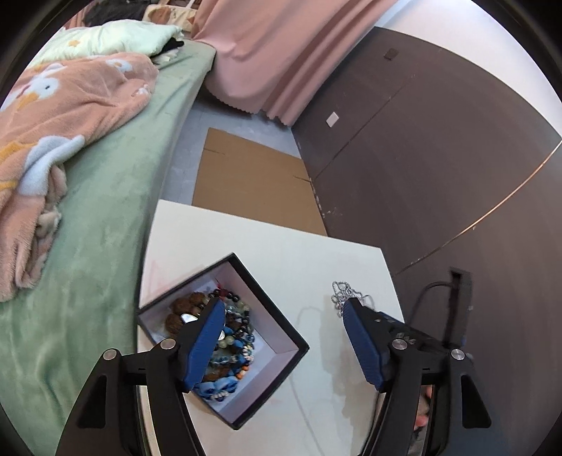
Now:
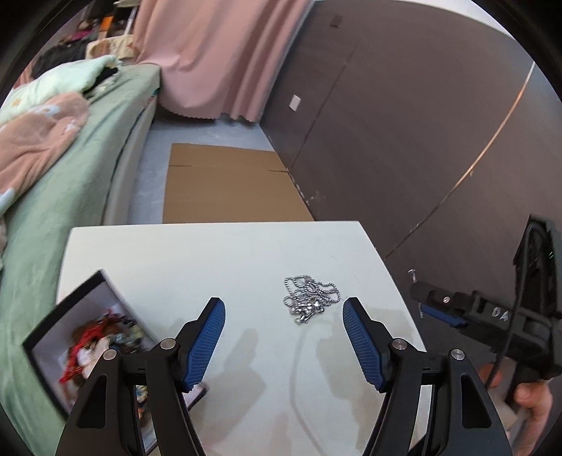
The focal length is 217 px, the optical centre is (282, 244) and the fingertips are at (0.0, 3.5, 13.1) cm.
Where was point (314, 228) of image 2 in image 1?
[338, 245]
